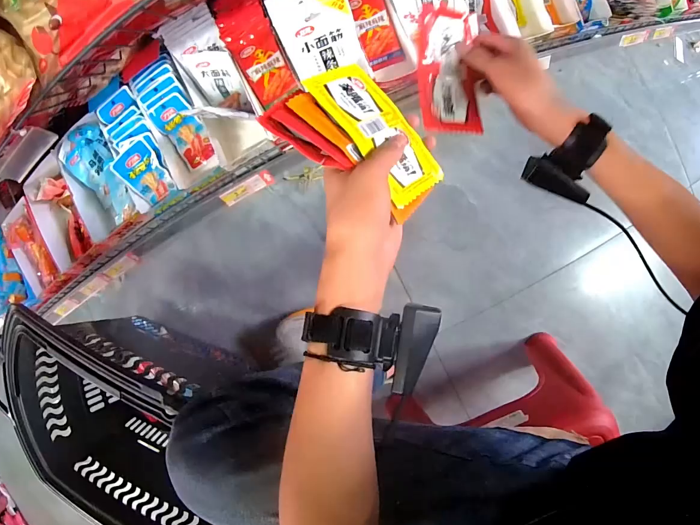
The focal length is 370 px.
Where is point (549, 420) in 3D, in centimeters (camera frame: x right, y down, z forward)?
(26.8, 22.7, 42.3)

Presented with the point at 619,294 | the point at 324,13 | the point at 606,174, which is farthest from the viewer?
the point at 619,294

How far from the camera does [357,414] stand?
0.242 metres

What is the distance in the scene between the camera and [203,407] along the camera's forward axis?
0.309 m

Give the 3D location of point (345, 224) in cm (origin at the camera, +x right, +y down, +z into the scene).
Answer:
(-0.3, -2.7, 25.9)

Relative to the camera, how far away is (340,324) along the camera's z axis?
0.815 feet

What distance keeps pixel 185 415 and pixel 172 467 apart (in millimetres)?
55

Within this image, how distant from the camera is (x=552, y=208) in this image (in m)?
0.680

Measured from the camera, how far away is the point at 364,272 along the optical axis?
262 mm

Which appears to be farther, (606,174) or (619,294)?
(619,294)

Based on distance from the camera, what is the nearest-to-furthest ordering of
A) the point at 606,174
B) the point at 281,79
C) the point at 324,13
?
1. the point at 606,174
2. the point at 324,13
3. the point at 281,79

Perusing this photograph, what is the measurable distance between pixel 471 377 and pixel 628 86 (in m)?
0.804

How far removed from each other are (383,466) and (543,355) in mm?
430

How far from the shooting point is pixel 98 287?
2.084 ft

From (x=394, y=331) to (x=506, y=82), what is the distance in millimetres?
244

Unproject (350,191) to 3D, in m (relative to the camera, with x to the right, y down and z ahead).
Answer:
(0.000, -0.051, 0.264)

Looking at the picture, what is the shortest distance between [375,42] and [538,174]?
1.138 feet

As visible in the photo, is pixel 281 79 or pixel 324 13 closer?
pixel 324 13

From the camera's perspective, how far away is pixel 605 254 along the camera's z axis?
0.683 m

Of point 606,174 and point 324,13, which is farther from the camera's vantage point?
point 324,13

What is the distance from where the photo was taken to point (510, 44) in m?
0.293

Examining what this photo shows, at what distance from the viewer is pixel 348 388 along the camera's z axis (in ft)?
0.790

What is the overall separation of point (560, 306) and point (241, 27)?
0.790 m
